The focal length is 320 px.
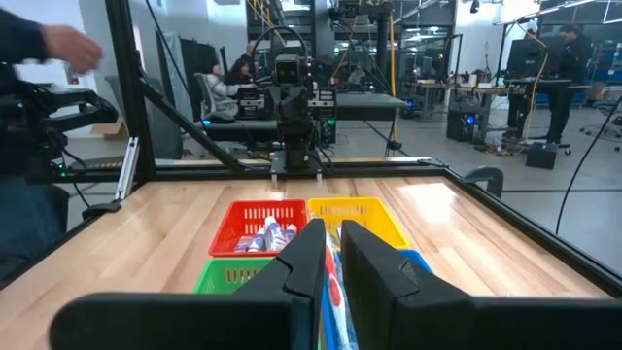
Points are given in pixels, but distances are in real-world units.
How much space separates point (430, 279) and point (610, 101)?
632.1 cm

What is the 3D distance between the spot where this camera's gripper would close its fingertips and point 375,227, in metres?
0.386

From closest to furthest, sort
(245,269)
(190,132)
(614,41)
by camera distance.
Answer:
1. (245,269)
2. (190,132)
3. (614,41)

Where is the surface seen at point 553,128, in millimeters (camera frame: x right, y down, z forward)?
(3135, -631, 3991)

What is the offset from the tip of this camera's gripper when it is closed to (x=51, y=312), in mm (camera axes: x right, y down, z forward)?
(-289, 127, 230)

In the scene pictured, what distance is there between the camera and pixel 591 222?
7.765 feet

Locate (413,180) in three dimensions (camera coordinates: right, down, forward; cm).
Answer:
(25.0, 0.5, 74.9)

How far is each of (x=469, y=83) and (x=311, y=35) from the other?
4.111m

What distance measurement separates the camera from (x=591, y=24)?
389.9cm

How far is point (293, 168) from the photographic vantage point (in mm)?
759

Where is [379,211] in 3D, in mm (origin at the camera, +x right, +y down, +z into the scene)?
(106, 50, 471)

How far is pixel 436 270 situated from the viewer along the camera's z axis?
409 millimetres

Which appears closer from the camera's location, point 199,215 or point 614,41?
point 199,215

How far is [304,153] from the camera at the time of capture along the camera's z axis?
750 millimetres

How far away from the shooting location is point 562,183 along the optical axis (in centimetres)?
316.8

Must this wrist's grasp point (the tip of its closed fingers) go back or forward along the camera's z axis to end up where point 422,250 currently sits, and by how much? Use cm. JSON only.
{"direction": "forward", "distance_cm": 34.7}

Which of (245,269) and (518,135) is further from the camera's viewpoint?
(518,135)

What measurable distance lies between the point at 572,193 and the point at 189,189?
349.1 centimetres

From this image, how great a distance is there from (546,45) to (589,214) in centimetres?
233.7

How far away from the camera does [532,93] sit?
3.943 meters

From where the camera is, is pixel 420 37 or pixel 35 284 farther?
pixel 420 37

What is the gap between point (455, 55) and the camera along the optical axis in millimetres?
4497

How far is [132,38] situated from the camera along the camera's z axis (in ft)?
2.167

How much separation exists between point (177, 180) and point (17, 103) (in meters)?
0.357

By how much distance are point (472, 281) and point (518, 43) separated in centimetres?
461.7

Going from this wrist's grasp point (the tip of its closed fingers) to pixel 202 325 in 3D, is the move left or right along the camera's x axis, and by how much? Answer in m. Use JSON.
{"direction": "left", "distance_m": 0.022}

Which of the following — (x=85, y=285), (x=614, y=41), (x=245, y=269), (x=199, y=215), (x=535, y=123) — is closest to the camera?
(x=245, y=269)
